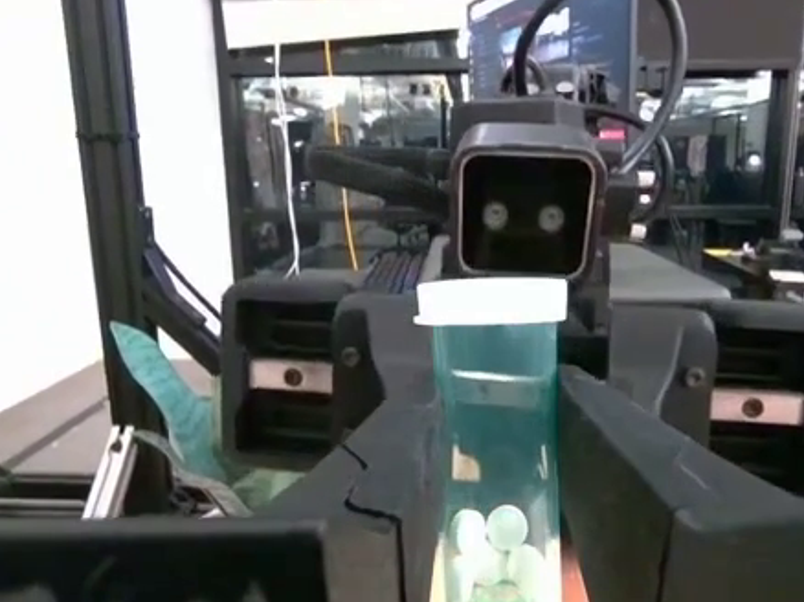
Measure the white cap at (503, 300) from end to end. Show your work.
Real size ≈ 2.4 cm
Edge pixels: (418, 303), (565, 299)
Size in pixels = √((565 - 418)² + (303 - 299)²) = 147 px
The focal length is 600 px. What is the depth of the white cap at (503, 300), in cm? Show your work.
Distance from the camera = focal length · real size / size in pixels = 600 · 2.4 / 147 = 9.8 cm
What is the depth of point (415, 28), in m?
3.293
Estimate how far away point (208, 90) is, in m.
3.363
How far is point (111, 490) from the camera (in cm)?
49.0
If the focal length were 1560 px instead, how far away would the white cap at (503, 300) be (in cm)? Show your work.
Distance from the camera = focal length · real size / size in pixels = 1560 · 2.4 / 147 = 25.5 cm
